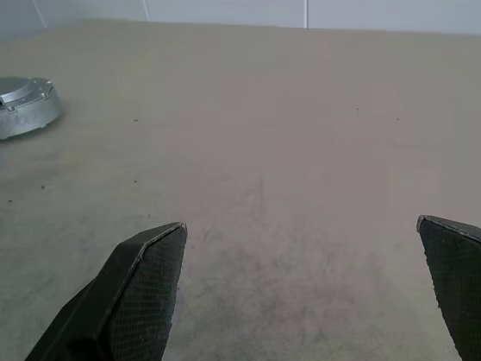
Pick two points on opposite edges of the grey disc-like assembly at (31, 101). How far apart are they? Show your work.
Real size ≈ 5.2 cm
Opposite edges: (31, 79), (31, 129)
Size in the image = 129 - 79 = 50 px
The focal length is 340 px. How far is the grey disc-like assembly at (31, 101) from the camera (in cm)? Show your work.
Distance = focal length × real size / size in the image = 340 × 5.2 / 50 = 35.4 cm
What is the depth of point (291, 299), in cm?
17.9
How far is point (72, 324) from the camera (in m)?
0.058
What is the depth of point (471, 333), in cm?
7.5
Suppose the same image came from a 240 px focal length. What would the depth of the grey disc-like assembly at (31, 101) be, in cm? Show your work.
Distance = focal length × real size / size in the image = 240 × 5.2 / 50 = 25.0 cm
